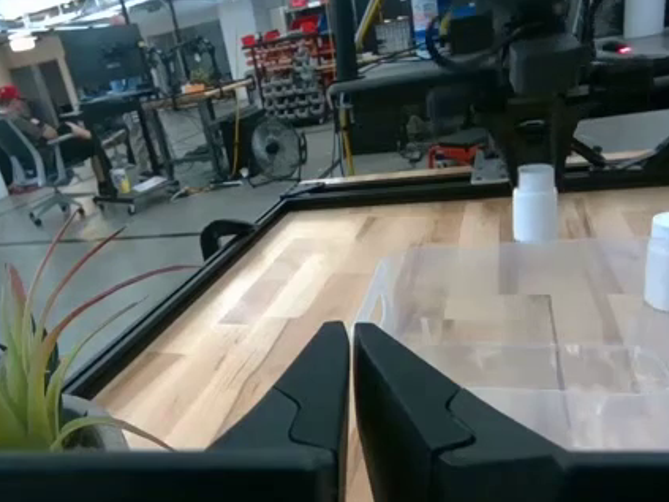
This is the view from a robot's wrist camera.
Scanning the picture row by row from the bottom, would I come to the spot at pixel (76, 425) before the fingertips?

yes

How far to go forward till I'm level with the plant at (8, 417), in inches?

0.9 in

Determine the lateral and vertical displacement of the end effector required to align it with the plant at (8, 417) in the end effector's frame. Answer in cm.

9.4 cm left and 3.7 cm down

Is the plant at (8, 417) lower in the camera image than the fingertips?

yes

